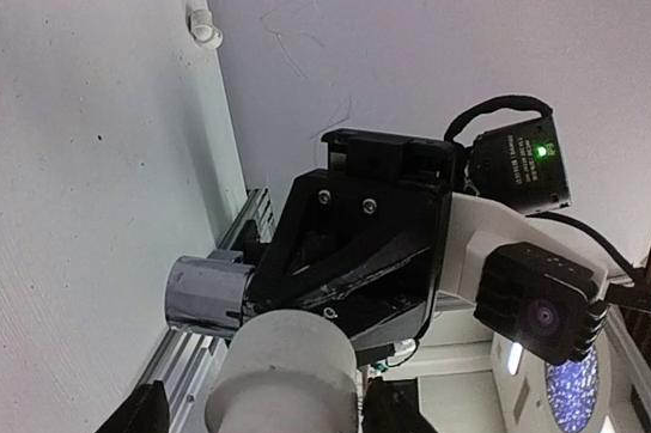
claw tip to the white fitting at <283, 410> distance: 0.8 in
